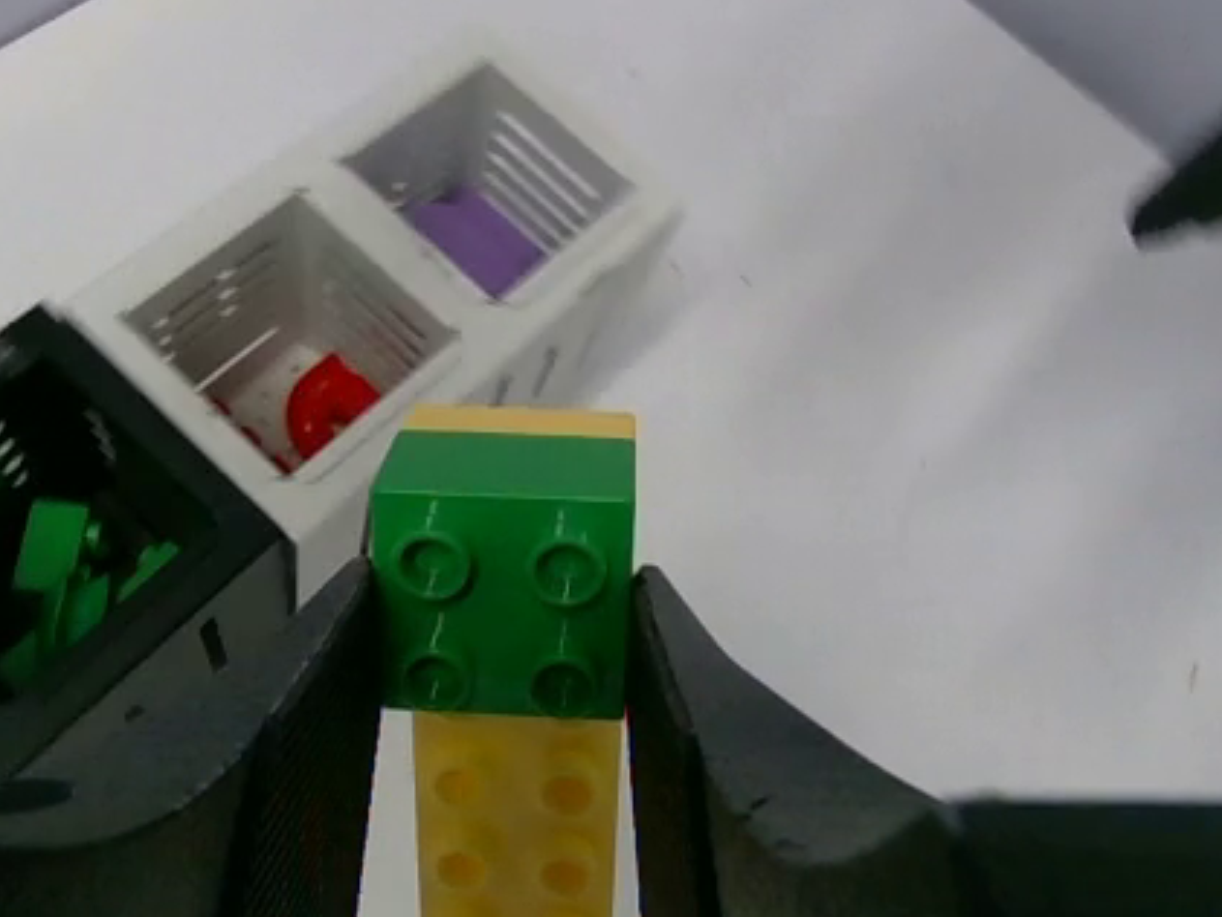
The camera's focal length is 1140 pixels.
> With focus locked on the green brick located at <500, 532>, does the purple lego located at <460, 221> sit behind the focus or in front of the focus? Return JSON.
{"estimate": "behind the focus"}
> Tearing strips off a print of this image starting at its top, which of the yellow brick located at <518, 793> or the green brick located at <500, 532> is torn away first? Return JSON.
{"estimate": "the green brick"}
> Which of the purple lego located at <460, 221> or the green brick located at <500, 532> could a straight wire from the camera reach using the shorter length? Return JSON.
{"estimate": "the green brick"}
